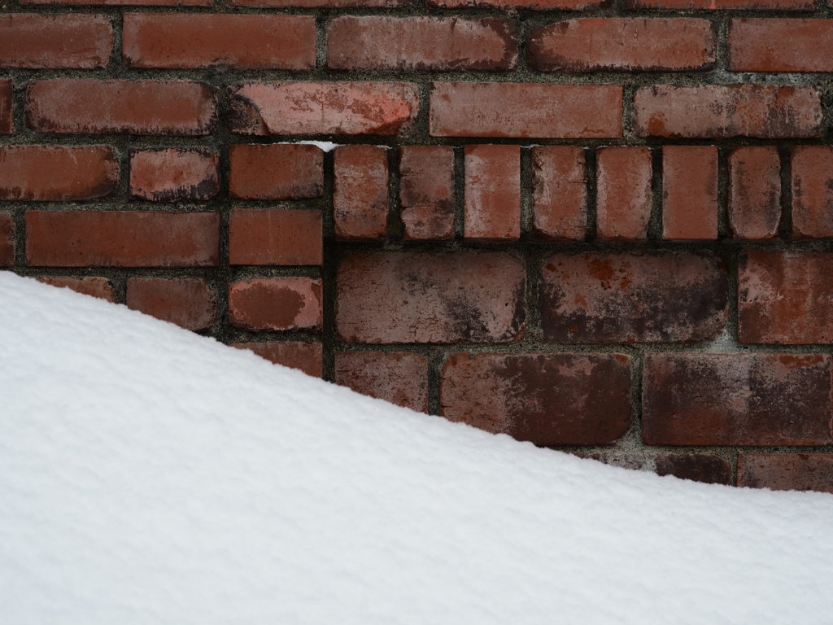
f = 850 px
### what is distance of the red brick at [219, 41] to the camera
0.928 metres.

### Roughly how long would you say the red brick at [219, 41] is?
0.210 metres.

